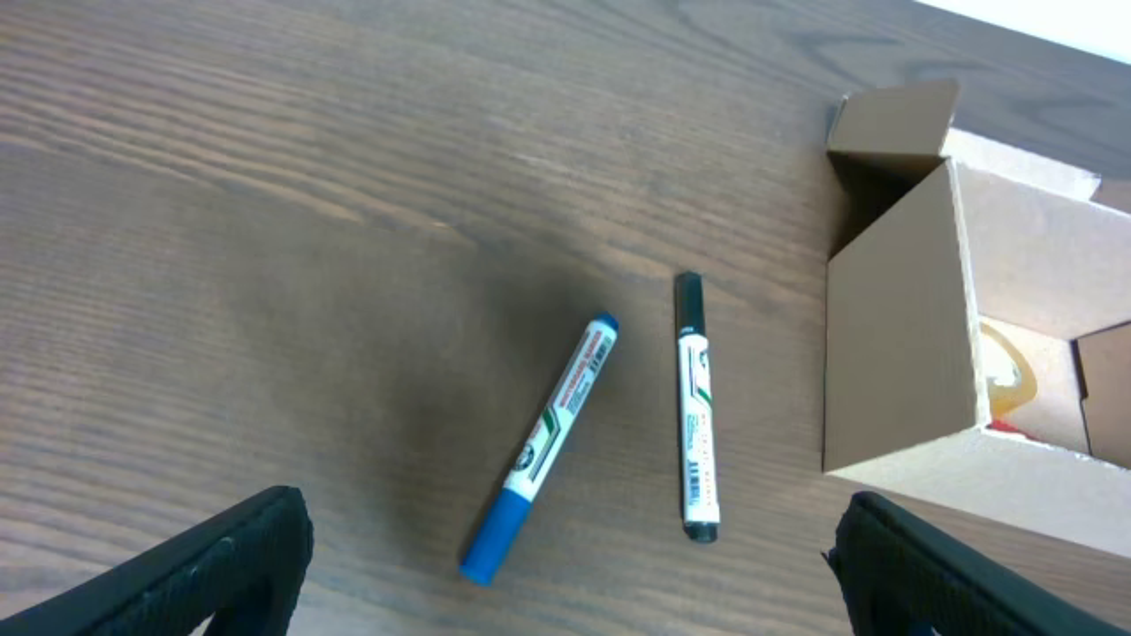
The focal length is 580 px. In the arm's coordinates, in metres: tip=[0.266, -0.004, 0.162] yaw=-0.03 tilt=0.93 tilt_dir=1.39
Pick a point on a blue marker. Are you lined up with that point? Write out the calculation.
Blue marker: pixel (504, 520)
Going straight down, the gripper lands at: (486, 569)
Error right in the picture ≈ 0.006 m
Error up in the picture ≈ 0.020 m
Picture right, in the arm's axes = (cos(yaw), sin(yaw)) = (cos(-0.03), sin(-0.03)) = (1.000, -0.030)
Picture up, in the arm's axes = (-sin(yaw), cos(yaw)) = (0.030, 1.000)
Move = error right × picture right + error up × picture up = 0.006 × (1.000, -0.030) + 0.020 × (0.030, 1.000) = (0.007, 0.020) m
Goal = tip + move = (0.266, -0.004) + (0.007, 0.020) = (0.273, 0.016) m
Length of the move = √(0.007² + 0.020²) = 0.021 m
Lined up (within 0.02 m)? 0.021 ≥ 0.02, so no
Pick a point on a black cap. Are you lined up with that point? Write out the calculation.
Black cap: pixel (690, 281)
Going straight down, the gripper lands at: (486, 569)
Error right in the picture ≈ 0.102 m
Error up in the picture ≈ 0.149 m
Picture right, in the arm's axes = (cos(yaw), sin(yaw)) = (cos(-0.03), sin(-0.03)) = (1.000, -0.030)
Picture up, in the arm's axes = (-sin(yaw), cos(yaw)) = (0.030, 1.000)
Move = error right × picture right + error up × picture up = 0.102 × (1.000, -0.030) + 0.149 × (0.030, 1.000) = (0.106, 0.146) m
Goal = tip + move = (0.266, -0.004) + (0.106, 0.146) = (0.372, 0.142) m
Length of the move = √(0.106² + 0.146²) = 0.180 m
Lined up (within 0.02 m)? 0.180 ≥ 0.02, so no
